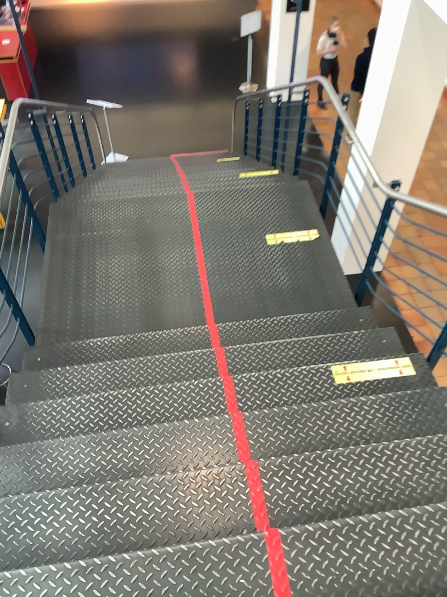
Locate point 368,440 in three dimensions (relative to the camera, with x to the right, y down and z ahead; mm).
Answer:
(585, 572, 2092)

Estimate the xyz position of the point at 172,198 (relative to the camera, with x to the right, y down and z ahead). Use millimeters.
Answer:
(-431, -851, 4379)

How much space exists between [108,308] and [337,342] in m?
1.54

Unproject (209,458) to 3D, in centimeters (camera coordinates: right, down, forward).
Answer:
(-6, 63, 207)

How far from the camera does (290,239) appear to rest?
3858 millimetres

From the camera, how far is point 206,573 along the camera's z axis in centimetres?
155

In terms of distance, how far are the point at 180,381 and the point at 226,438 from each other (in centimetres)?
55

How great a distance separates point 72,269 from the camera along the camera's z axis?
12.3 feet

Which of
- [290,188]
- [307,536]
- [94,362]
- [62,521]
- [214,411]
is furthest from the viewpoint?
[290,188]

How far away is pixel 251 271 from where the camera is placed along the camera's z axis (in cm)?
376

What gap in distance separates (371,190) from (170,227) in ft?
5.14

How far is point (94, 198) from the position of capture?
4.48 m

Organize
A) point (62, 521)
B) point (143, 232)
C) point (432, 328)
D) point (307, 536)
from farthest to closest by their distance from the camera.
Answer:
point (143, 232) → point (432, 328) → point (62, 521) → point (307, 536)

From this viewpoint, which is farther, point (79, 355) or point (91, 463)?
point (79, 355)

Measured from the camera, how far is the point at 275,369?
8.82ft

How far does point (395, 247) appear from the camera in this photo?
303 cm

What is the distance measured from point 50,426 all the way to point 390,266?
208 centimetres

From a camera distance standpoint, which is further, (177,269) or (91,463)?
(177,269)

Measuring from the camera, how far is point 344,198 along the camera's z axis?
3755 mm

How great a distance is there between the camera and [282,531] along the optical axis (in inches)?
65.0

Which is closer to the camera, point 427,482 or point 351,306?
point 427,482

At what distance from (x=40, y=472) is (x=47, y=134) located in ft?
11.4

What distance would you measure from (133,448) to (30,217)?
2.08 metres
